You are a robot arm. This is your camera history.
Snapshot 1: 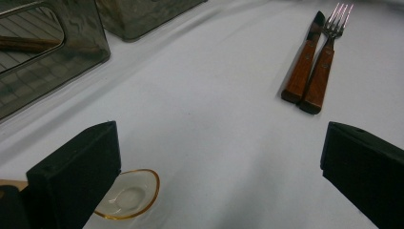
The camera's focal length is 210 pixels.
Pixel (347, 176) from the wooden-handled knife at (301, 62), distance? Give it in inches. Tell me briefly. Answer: Straight line: 5.9 inches.
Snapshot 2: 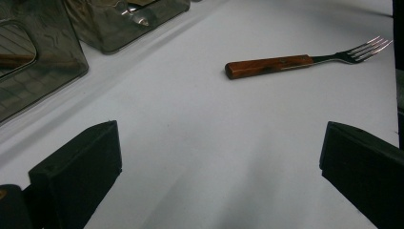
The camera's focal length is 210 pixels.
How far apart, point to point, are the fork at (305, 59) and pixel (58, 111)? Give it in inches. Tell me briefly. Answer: Around 9.3 inches.
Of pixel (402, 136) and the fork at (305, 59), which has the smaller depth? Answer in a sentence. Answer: Pixel (402, 136) is closest.
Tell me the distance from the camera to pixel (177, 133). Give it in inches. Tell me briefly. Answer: Roughly 6.2 inches from the viewpoint.
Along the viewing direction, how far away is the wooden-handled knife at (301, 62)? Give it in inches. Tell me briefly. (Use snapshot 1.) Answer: About 7.8 inches from the camera.
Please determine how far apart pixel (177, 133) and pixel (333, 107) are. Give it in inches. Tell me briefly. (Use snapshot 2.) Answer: approx 5.8 inches
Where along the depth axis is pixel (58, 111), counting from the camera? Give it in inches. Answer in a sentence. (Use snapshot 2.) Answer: I'd estimate 6.4 inches.
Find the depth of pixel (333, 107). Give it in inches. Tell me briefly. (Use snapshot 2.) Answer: About 7.5 inches from the camera.
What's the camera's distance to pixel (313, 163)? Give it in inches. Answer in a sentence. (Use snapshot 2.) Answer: Its depth is about 6.0 inches.
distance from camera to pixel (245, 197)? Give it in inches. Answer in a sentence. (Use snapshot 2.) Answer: I'd estimate 5.2 inches.
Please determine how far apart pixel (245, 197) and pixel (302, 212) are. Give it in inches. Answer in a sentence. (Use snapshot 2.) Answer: It comes to 1.4 inches.
